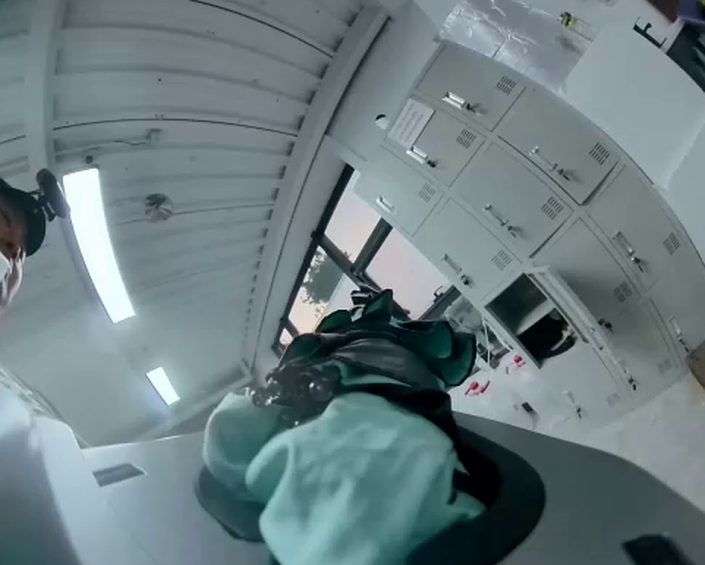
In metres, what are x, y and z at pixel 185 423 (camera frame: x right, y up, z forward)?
(-2.758, -2.200, 2.781)

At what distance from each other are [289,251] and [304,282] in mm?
569

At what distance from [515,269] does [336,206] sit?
193.5 cm

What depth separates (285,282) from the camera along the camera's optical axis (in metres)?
2.99

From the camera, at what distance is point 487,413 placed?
115.9 cm

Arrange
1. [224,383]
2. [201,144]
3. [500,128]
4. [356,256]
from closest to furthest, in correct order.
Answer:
[500,128], [201,144], [356,256], [224,383]

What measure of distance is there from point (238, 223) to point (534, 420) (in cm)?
296.8

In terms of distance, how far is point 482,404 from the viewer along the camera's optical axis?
1171mm

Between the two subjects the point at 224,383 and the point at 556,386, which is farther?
the point at 224,383

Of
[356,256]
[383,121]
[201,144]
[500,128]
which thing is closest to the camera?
[500,128]

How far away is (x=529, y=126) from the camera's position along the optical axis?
607 mm

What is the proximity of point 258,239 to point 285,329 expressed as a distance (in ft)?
5.63

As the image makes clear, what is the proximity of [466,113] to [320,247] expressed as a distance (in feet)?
6.77

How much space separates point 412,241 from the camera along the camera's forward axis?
1077 mm

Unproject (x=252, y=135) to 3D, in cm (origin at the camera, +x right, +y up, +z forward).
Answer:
(-82.5, 118.8, 158.1)

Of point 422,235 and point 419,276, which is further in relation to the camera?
point 419,276

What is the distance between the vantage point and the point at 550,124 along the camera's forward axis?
551mm

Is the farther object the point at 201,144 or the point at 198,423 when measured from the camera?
the point at 198,423

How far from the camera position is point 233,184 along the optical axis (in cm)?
179.4

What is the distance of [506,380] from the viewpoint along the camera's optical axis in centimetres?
106.6

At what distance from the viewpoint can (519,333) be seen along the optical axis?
34.28 inches

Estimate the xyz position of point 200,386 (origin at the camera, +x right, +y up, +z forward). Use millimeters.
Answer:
(-2780, -1815, 3392)

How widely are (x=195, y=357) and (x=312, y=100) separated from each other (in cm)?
355.8
